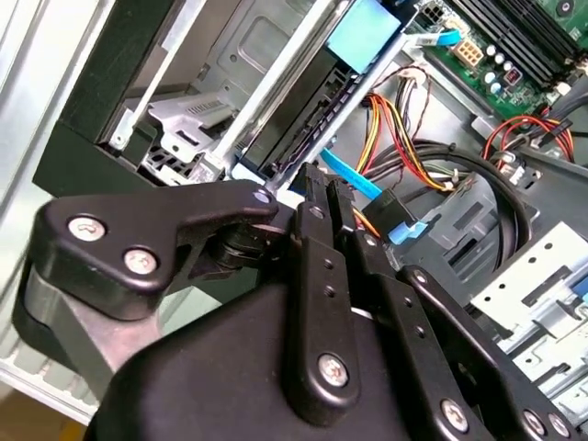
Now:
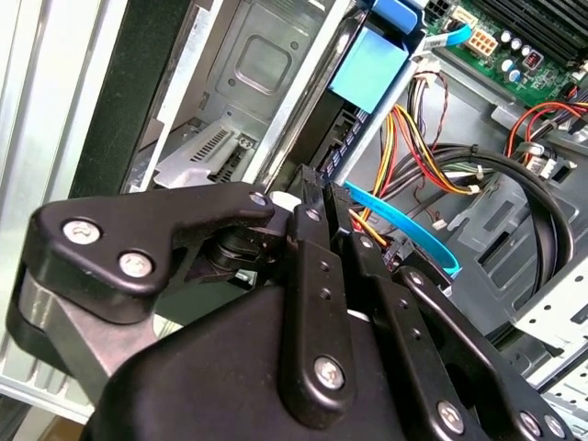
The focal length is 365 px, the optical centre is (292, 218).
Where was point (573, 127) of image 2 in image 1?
[543, 140]
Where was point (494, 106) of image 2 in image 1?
[475, 116]
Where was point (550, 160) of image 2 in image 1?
[520, 168]
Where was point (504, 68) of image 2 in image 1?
[487, 80]
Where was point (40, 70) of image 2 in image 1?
[46, 18]
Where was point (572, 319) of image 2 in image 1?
[523, 301]
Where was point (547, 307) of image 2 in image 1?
[501, 286]
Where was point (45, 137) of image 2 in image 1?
[40, 86]
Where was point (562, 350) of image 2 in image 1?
[512, 332]
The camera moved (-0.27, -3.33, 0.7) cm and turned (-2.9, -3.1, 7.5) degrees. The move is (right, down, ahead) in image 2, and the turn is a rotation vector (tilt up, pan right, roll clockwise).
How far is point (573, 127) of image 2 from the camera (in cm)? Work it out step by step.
Same point in image 1: (543, 140)
Lens distortion: small
Without the rotation = (543, 140) rotated by (2.9, 3.1, -7.5) degrees = (563, 82)
Shift in y = 82 − 127 = -45 px
Pixels from centre = 82 − 218 = -136 px
Depth = (focal length × move down − pixels from centre × move ahead) ÷ shift = (365 × (-3.33) − (-136) × 0.7) ÷ (-45) = (-1215.45 − (-95.2)) ÷ (-45) = -1120.25 ÷ (-45) = 24.9 cm
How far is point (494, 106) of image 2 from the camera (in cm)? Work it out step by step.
Same point in image 1: (475, 116)
Lens distortion: small
Without the rotation = (475, 116) rotated by (2.9, 3.1, -7.5) degrees = (487, 67)
Shift in y = 67 − 106 = -39 px
Pixels from centre = 67 − 218 = -151 px
Depth = (focal length × move down − pixels from centre × move ahead) ÷ shift = (365 × (-3.33) − (-151) × 0.7) ÷ (-39) = (-1215.45 − (-105.7)) ÷ (-39) = -1109.75 ÷ (-39) = 28.5 cm
